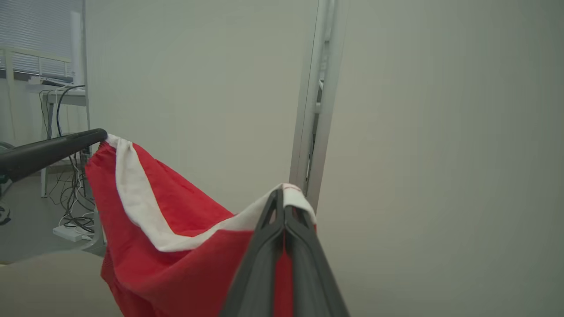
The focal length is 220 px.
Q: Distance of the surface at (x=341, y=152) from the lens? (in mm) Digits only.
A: 440
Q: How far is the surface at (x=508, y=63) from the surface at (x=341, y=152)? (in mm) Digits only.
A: 284
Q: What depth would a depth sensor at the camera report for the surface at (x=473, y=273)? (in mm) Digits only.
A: 354
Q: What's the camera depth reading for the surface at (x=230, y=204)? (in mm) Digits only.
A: 583
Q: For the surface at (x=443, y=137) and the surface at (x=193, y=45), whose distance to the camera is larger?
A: surface at (x=193, y=45)
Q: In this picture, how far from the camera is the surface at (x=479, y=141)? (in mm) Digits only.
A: 332
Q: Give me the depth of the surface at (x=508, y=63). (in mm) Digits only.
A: 301
